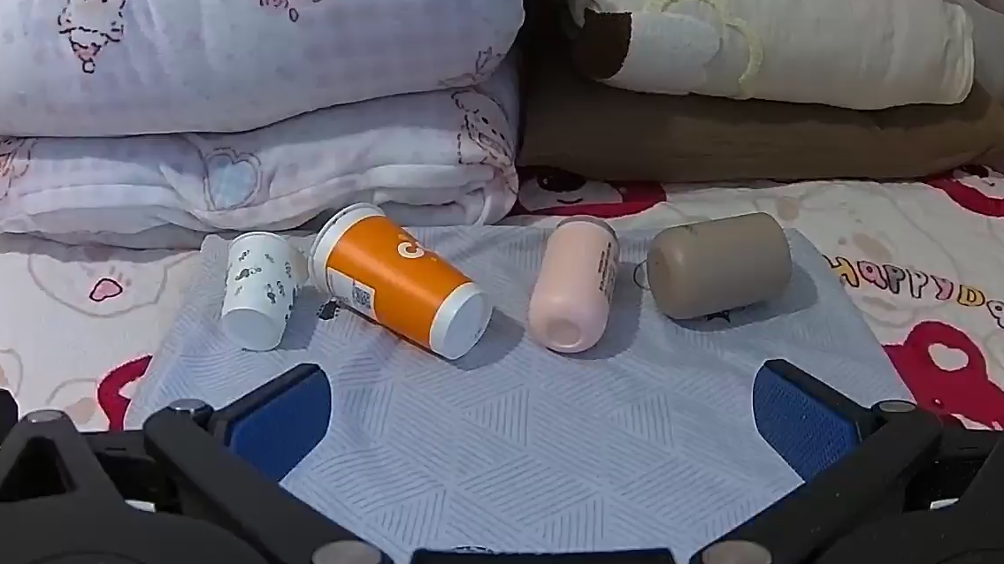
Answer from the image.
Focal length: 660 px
The cup at pixel x=367, y=262 appears at a camera distance of 49.0 cm.
A ruler laid along the cup at pixel x=367, y=262 would read about 15.1 cm.
The breadth of the cup at pixel x=367, y=262 is about 6.8 cm.
